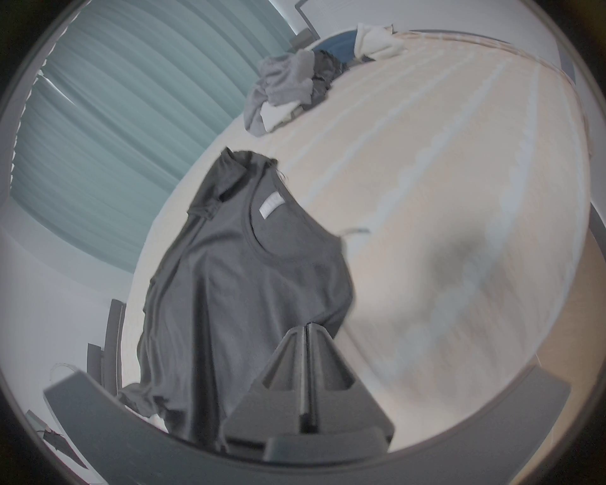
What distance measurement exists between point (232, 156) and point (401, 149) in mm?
234

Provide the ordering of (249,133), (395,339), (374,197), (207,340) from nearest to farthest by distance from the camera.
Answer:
(395,339)
(374,197)
(207,340)
(249,133)

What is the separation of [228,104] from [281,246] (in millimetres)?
1573

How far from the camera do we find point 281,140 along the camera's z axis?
0.269 meters

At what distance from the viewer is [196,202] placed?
10.52 inches

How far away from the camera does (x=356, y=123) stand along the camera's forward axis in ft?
0.588

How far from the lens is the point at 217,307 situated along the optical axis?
164 mm

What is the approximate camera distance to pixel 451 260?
0.256ft

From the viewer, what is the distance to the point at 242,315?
140 millimetres

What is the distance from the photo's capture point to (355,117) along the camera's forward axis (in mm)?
186

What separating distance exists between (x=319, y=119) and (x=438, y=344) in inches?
12.50

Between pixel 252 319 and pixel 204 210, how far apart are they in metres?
0.240

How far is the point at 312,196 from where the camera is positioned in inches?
6.45

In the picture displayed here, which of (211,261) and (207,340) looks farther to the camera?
(211,261)

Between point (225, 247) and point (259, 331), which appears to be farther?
point (225, 247)

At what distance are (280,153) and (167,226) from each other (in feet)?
1.961

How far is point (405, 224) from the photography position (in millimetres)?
103

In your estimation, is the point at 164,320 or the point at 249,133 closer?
the point at 164,320

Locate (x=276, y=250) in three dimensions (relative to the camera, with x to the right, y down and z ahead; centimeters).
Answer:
(-2.4, 0.7, 14.9)

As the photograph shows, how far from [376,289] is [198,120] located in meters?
1.676

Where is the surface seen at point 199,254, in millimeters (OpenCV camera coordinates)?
(-168, 20, 239)

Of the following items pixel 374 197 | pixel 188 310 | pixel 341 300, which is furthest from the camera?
pixel 188 310

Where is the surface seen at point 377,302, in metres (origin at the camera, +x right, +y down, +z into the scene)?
(0.047, 0.038, 0.094)
